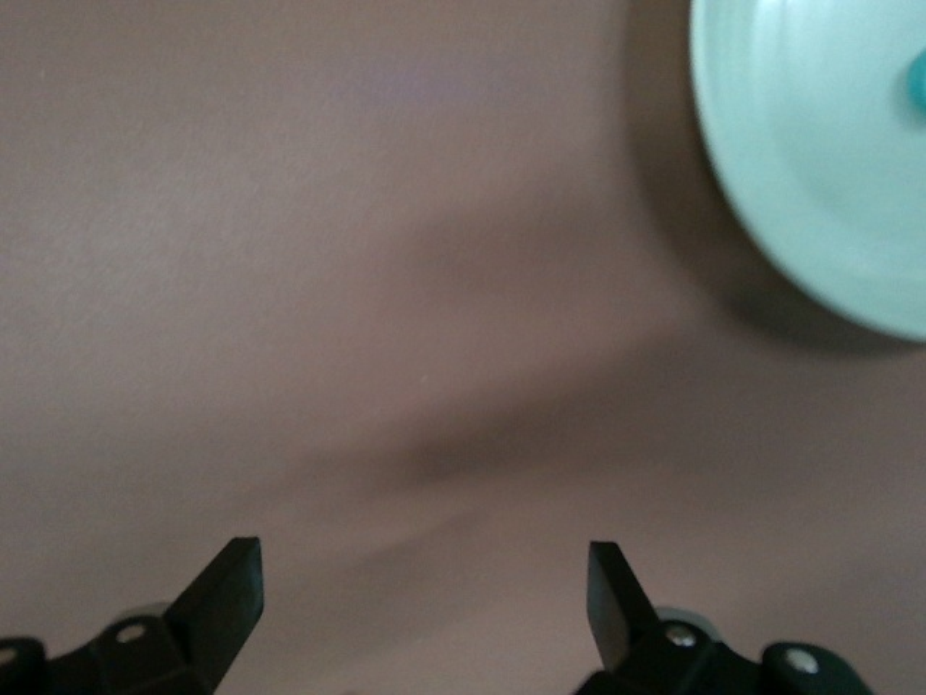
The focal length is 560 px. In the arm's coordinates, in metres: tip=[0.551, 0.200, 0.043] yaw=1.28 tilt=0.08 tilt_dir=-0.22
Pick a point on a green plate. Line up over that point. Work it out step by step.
Green plate: at (812, 86)
Spot straight below the gripper: (436, 482)
Error right in the picture: about 0.124 m
Error up in the picture: about 0.137 m
Picture right, in the arm's axes = (cos(yaw), sin(yaw)) = (cos(1.28), sin(1.28)) = (0.287, 0.958)
Picture up, in the arm's axes = (-sin(yaw), cos(yaw)) = (-0.958, 0.287)
Move = error right * picture right + error up * picture up = 0.124 * (0.287, 0.958) + 0.137 * (-0.958, 0.287) = (-0.096, 0.158) m
Target = tip + move = (0.551, 0.200) + (-0.096, 0.158) = (0.455, 0.358) m
Length of the move = sqrt((-0.096)^2 + 0.158^2) = 0.185 m
Lined up before moving (within 0.02 m)? 0.185 >= 0.02, so no
